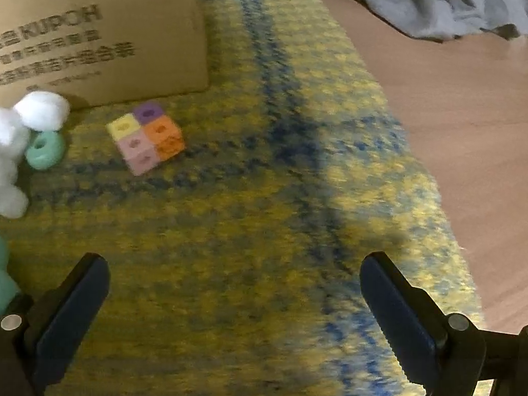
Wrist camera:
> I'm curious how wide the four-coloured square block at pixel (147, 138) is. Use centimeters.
It measures about 3.9 centimeters.
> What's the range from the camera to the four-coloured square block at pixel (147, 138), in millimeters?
I'd say 199 millimeters.
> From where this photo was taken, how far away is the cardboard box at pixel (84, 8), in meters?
I'd estimate 0.172 meters.
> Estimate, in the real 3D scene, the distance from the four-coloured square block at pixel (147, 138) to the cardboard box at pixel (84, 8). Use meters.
I'd say 0.098 meters.
